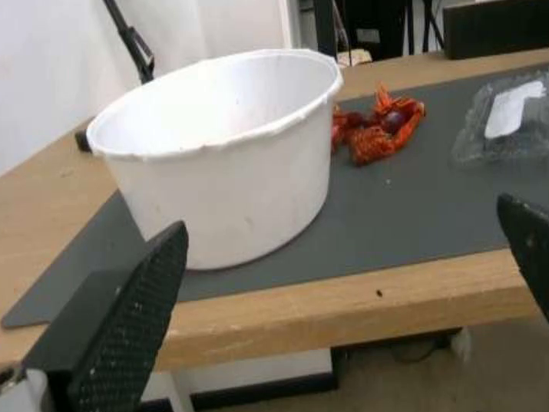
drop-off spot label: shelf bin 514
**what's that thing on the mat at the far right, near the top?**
it's a clear plastic container with a white patch on top.

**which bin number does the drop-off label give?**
the label says bin 514.

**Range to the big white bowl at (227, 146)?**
In this image, the depth of the big white bowl at (227, 146) is roughly 25.5 centimetres.

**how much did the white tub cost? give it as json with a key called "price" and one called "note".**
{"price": null, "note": "can't tell the price from the photo"}

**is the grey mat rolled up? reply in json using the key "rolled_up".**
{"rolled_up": false}

